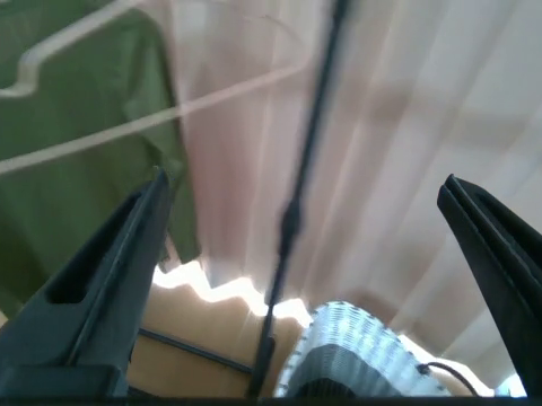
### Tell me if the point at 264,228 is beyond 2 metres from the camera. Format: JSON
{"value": false}

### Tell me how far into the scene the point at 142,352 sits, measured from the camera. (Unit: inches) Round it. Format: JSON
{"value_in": 42}

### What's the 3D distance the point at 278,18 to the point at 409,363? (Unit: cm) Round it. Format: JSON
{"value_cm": 73}

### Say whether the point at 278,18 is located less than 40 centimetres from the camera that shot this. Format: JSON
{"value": false}

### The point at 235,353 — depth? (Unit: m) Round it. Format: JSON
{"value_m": 1.11}

